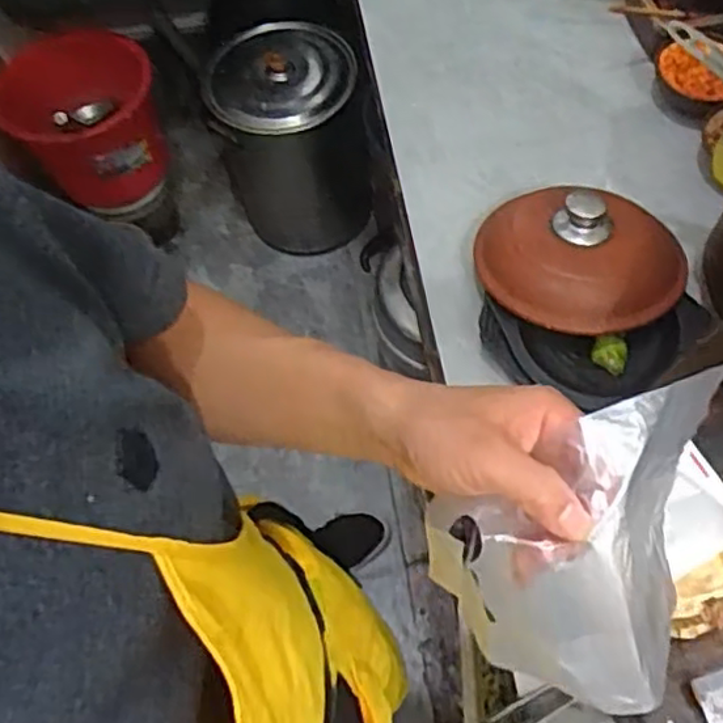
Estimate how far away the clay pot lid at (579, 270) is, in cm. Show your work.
Endpoints: (472, 260), (687, 260)
Real size ≈ 21.5 cm
Size in pixels = 687 - 472 = 215 px
Focal length ≈ 780 px
Depth = focal length * real size / size in pixels = 780 * 21.5 / 215 = 78.0 cm
